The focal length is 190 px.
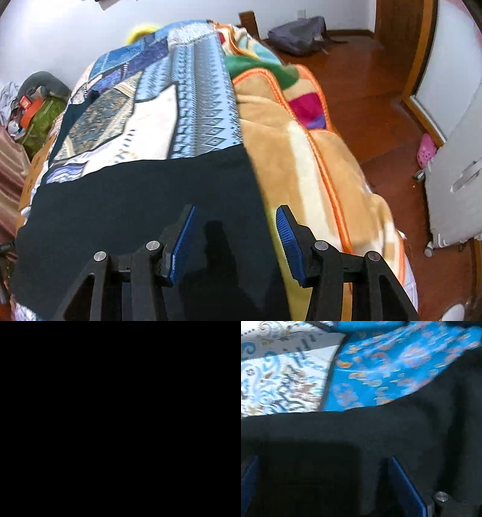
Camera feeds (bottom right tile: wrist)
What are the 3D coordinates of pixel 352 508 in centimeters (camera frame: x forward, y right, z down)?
(10.9, -0.4, 5.6)

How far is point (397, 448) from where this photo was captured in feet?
0.408

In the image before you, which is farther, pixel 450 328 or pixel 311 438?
pixel 450 328

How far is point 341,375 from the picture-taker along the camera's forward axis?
0.187m

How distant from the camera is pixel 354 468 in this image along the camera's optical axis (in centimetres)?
11.6

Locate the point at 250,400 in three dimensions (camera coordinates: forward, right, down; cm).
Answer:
(13.5, -9.0, -1.5)

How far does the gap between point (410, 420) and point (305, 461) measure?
0.247 ft

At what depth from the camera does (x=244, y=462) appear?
3.50 inches

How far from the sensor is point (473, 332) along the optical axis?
0.196 m

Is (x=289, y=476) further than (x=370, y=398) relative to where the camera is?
No

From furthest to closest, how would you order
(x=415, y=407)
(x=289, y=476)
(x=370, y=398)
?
(x=370, y=398) → (x=415, y=407) → (x=289, y=476)

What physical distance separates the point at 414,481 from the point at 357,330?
0.507 ft

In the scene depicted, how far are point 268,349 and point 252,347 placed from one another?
0.016 meters

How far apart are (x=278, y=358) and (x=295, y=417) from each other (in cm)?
7.9

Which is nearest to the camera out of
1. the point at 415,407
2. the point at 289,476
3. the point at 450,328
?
the point at 289,476

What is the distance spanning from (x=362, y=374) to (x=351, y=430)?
89mm

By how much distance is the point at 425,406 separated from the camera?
0.442 feet

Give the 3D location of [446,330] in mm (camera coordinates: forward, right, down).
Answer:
(208, 115, -109)

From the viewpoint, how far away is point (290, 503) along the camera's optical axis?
0.102 metres

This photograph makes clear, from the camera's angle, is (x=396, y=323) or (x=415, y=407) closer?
(x=415, y=407)

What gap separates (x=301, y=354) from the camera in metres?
0.171

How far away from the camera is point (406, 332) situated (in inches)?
7.74
